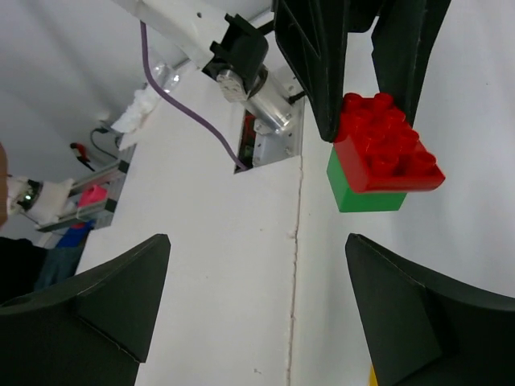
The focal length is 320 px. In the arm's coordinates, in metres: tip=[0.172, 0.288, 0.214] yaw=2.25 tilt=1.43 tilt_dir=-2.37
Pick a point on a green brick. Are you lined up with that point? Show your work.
Green brick: at (349, 201)
Spot straight below the gripper: (392, 316)
Error right in the image: about 0.042 m, ignoring height (the point only appears left of the landing spot because of the viewpoint)
Error up in the image: about 0.015 m
Image right, in the arm's axes = (cos(yaw), sin(yaw)) = (cos(2.25), sin(2.25)) = (-0.628, 0.778)
Image up, in the arm's axes = (-sin(yaw), cos(yaw)) = (-0.778, -0.628)
Move = error right * image right + error up * image up = 0.042 * (-0.628, 0.778) + 0.015 * (-0.778, -0.628) = (-0.038, 0.023) m
New position = tip + move = (0.172, 0.288) + (-0.038, 0.023) = (0.134, 0.311) m
Distance to move = sqrt((-0.038)^2 + 0.023^2) = 0.044 m
Lined up (within 0.02 m)? 0.044 >= 0.02, so no
